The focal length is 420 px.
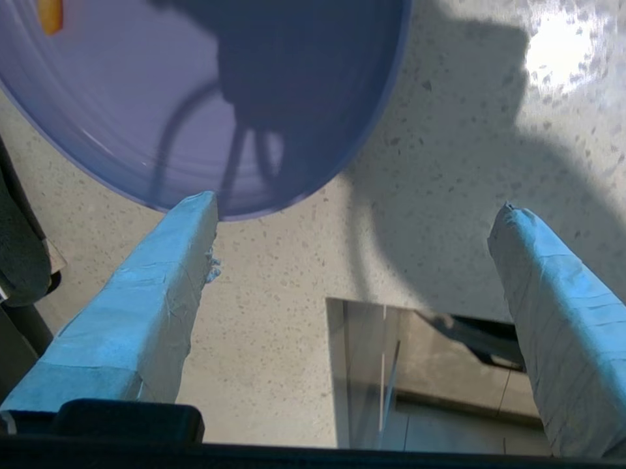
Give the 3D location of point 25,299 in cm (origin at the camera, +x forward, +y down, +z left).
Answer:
(31.2, 4.9, 21.6)

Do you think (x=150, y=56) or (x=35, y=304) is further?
(x=35, y=304)

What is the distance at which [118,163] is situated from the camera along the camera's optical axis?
225 mm

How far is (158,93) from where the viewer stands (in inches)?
8.30

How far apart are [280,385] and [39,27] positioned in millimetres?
271

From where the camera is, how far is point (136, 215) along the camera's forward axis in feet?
0.859

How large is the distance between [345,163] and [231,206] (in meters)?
0.070

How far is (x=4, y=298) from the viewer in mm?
297

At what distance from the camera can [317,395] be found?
1.036 feet

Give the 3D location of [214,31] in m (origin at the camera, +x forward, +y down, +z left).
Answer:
(0.186, -0.090, 0.044)

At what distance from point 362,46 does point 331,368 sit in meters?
0.214

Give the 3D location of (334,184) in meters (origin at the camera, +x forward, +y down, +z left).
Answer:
(0.213, -0.025, -0.010)

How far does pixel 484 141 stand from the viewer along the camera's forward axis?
0.597 feet

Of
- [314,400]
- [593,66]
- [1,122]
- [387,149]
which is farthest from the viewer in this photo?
[314,400]

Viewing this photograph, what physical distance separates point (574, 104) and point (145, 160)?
205 mm

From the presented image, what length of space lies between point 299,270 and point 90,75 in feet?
0.503

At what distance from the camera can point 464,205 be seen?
7.91 inches

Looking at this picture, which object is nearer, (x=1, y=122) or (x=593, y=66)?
(x=593, y=66)

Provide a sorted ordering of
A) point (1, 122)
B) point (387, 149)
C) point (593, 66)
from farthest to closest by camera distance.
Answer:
point (1, 122)
point (387, 149)
point (593, 66)

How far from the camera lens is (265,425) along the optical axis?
359mm

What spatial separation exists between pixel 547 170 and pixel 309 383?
21.6 centimetres

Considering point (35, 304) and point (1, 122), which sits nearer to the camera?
point (1, 122)

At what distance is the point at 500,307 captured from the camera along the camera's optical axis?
0.746 ft
